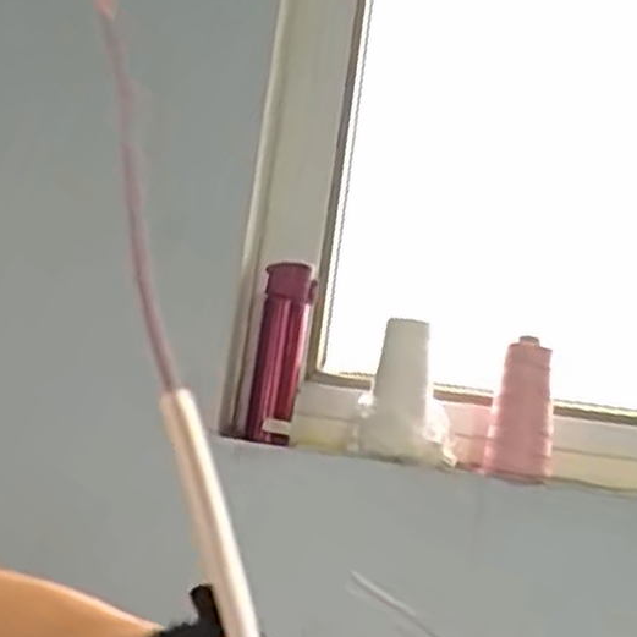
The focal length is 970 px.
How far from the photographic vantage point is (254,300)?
111.9 cm

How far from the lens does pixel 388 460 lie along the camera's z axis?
44.08 inches

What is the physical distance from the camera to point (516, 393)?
1118 mm

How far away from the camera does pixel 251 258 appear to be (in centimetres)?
109.4

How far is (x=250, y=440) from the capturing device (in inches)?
42.93

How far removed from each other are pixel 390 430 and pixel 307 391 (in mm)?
125

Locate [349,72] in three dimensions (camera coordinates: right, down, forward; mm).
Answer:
(33, -273, 1098)

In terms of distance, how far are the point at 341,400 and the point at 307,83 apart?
36.3cm

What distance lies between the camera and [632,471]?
1200 millimetres

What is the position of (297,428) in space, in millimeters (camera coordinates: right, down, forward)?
(-25, 134, 1174)

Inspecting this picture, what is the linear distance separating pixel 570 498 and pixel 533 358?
17.2cm

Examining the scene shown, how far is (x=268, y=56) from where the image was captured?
1066 mm

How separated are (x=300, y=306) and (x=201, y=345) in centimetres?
12.1

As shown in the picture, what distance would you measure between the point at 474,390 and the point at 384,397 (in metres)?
0.132

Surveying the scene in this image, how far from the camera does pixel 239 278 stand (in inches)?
42.59

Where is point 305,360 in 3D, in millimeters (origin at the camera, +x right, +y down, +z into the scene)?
(-17, 51, 1179)

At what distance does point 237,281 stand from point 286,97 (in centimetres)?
21.0

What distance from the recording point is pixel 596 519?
112.9cm
